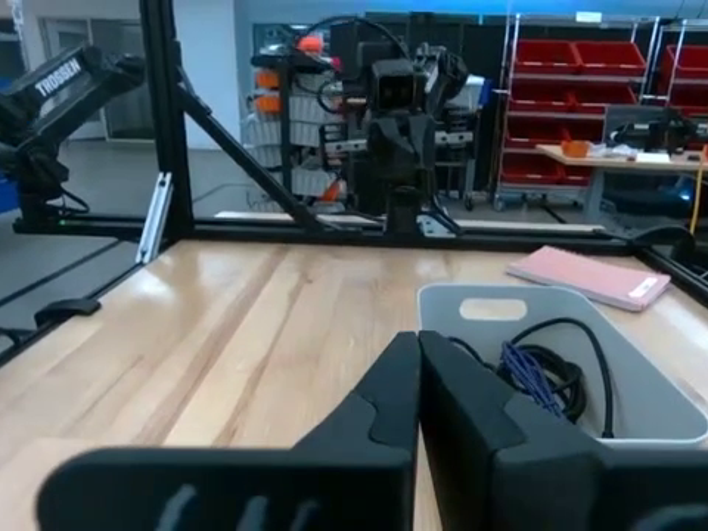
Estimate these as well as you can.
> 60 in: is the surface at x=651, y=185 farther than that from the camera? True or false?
True
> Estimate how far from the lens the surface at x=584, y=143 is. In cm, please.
Approximately 239 cm
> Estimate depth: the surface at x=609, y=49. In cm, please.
Approximately 337 cm
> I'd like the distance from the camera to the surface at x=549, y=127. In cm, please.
Approximately 360 cm
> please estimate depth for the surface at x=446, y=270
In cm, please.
Approximately 64 cm
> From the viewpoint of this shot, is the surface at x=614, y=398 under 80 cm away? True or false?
True
